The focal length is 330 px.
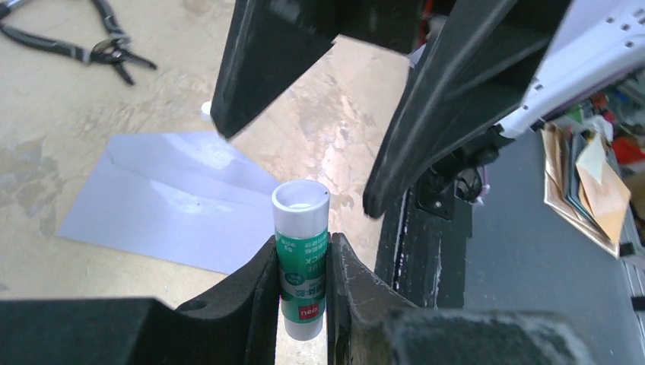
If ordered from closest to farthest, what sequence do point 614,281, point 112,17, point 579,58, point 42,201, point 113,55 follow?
point 42,201 < point 579,58 < point 113,55 < point 112,17 < point 614,281

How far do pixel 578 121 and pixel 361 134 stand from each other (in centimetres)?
59.5

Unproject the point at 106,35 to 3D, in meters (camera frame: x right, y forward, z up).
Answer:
(-0.307, 0.449, 0.209)

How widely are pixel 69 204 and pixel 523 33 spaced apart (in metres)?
0.42

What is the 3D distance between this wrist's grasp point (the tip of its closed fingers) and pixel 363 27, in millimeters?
99

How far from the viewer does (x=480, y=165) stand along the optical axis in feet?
1.63

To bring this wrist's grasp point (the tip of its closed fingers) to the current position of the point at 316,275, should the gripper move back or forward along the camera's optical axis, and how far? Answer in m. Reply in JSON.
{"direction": "back", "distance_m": 0.025}

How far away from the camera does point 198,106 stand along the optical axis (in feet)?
1.51

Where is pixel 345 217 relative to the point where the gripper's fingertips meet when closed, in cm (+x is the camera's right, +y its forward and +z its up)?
(3.4, 32.6, -2.3)

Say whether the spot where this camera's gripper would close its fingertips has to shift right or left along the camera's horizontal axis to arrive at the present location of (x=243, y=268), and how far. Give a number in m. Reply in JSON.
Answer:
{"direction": "left", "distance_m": 0.019}

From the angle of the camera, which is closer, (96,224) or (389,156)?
(389,156)

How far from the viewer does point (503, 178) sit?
2.093 feet

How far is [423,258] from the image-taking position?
0.49 m

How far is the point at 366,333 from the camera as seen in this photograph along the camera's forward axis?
5.2 centimetres

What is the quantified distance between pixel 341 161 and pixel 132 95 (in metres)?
0.30

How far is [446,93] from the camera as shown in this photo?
0.09 m

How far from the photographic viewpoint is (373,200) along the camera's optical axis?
0.312 ft

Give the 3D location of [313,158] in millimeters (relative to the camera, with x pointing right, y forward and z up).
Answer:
(-21, 497, 41)

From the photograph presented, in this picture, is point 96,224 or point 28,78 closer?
point 96,224

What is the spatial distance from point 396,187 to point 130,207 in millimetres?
366

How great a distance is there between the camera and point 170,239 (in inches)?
14.53

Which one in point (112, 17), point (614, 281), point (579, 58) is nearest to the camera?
point (579, 58)

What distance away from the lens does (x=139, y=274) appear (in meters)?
0.34

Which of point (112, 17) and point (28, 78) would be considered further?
point (112, 17)

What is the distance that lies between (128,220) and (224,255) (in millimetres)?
111

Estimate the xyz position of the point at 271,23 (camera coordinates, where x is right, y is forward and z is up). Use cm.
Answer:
(-1.9, 11.4, 5.7)

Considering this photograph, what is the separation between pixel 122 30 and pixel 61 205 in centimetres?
26.2
